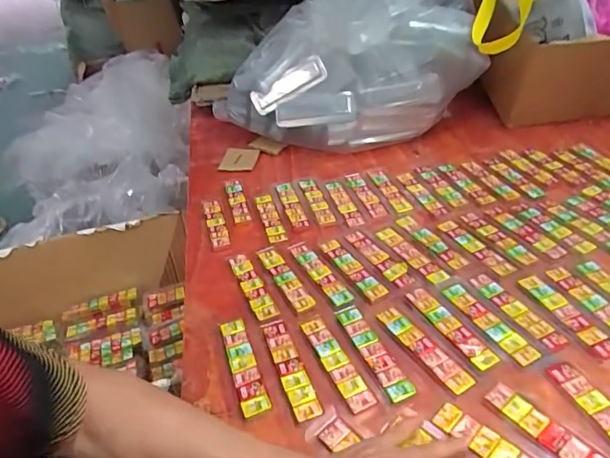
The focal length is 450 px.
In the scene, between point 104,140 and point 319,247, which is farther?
point 104,140

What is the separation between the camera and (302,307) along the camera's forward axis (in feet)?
1.72

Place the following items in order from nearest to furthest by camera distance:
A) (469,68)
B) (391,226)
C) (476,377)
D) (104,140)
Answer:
(476,377) → (391,226) → (469,68) → (104,140)

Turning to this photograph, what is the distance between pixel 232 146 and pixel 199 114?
16.5 cm

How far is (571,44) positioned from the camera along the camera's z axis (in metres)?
0.74

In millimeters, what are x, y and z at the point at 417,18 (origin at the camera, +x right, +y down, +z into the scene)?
(184, -344, 742)

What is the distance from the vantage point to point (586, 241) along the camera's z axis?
0.58 metres

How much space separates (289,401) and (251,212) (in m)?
0.33

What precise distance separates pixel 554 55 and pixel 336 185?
0.42 meters

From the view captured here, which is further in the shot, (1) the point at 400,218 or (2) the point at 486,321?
(1) the point at 400,218

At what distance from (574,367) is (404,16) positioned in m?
0.57

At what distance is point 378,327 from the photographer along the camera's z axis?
49.1 centimetres

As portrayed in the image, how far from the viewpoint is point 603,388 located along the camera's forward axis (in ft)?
1.37

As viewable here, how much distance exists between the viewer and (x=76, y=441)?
0.34m

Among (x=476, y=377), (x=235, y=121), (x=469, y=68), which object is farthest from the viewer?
(x=235, y=121)

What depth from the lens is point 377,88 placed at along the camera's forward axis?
0.77m

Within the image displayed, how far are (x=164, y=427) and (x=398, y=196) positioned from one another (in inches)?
18.51

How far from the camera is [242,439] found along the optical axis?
1.127ft

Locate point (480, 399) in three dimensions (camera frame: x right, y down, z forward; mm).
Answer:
(160, 156, 415)

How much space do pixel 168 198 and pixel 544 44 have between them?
847mm

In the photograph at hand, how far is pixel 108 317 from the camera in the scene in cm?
83.0

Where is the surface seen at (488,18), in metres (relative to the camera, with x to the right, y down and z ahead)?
(0.301, -0.345, 0.744)

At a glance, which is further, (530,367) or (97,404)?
(530,367)
